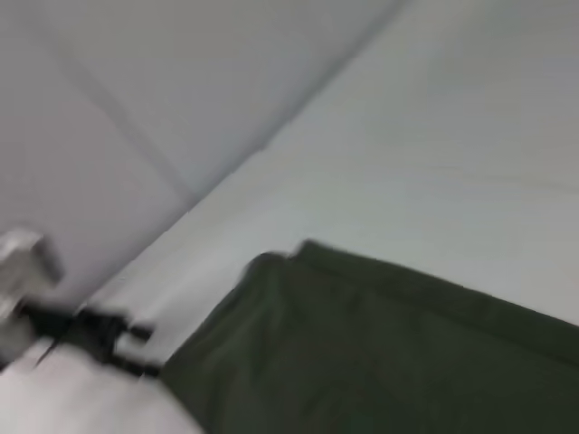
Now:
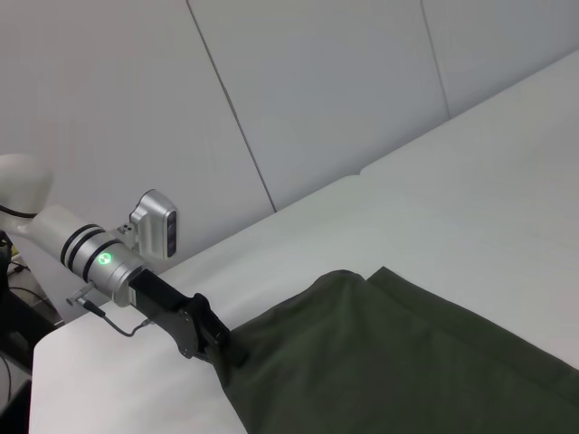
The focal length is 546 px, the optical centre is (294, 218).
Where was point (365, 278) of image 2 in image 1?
[288, 257]
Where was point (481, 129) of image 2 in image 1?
[375, 74]
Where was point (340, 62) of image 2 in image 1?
[220, 37]
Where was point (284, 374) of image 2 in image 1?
[229, 374]
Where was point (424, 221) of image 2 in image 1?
[337, 182]
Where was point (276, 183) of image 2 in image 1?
[187, 175]
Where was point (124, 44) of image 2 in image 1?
out of view
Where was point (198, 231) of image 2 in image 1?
[118, 243]
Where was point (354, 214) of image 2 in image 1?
[270, 190]
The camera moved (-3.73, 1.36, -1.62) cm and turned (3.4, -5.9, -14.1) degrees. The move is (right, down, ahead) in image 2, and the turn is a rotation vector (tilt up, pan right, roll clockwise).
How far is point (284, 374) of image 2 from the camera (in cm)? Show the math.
Same point in image 1: (229, 374)
Lens distortion: small
Corrected for the turn = (229, 374) rotated by (-3.4, 5.9, 14.1) degrees = (244, 394)
Shift in x = 244 − 284 = -40 px
Pixels from centre = 244 − 294 = -50 px
Depth = (focal length × move right − pixels from centre × move ahead) ÷ shift = (546 × (-3.73) − (-50) × (-1.62)) ÷ (-40) = (-2036.58 − 81) ÷ (-40) = -2117.58 ÷ (-40) = 52.9 cm
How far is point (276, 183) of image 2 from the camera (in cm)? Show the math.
Same point in image 1: (187, 175)
Lens distortion: small
Corrected for the turn = (187, 175) rotated by (-3.4, 5.9, 14.1) degrees = (254, 190)
Shift in x = 254 − 276 = -22 px
Pixels from centre = 254 − 294 = -40 px
Depth = (focal length × move right − pixels from centre × move ahead) ÷ shift = (546 × (-3.73) − (-40) × (-1.62)) ÷ (-22) = (-2036.58 − 64.8) ÷ (-22) = -2101.38 ÷ (-22) = 95.5 cm
